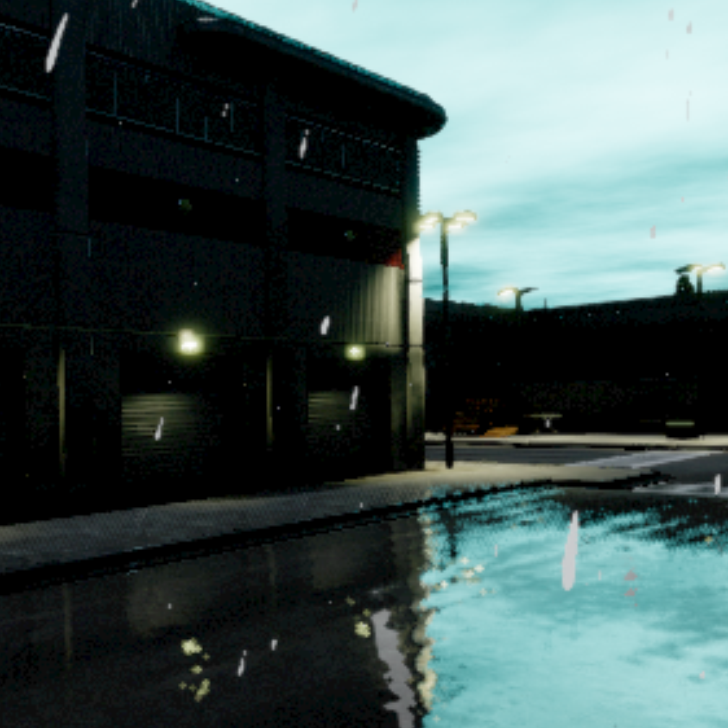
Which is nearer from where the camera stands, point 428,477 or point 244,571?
point 244,571

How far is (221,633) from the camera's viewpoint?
10942mm

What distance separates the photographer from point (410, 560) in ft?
53.7

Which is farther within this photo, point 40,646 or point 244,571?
point 244,571

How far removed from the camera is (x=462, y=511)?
77.3 ft

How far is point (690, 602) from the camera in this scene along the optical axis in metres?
13.5

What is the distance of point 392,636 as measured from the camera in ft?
36.5

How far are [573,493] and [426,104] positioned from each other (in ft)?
50.0

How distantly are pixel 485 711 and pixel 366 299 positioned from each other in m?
23.8

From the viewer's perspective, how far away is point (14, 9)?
20.0 m

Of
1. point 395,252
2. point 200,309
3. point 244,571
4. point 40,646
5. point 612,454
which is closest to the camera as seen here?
point 40,646

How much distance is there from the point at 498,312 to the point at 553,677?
235 feet

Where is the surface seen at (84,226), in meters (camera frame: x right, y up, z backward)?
(-7.45, 3.65, -21.10)

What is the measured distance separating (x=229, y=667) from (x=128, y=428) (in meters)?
14.2

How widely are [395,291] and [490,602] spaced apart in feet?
68.8

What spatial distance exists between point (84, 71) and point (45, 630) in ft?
52.4

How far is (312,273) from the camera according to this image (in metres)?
29.1

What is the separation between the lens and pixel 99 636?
10.6m

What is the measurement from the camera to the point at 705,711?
29.2 ft

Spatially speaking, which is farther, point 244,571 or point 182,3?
point 182,3

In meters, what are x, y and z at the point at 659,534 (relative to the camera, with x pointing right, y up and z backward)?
(6.17, -3.81, -19.85)

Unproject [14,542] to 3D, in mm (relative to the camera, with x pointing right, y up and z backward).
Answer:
(-7394, -3786, -16250)

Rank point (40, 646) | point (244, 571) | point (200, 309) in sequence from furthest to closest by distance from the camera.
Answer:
point (200, 309) > point (244, 571) > point (40, 646)
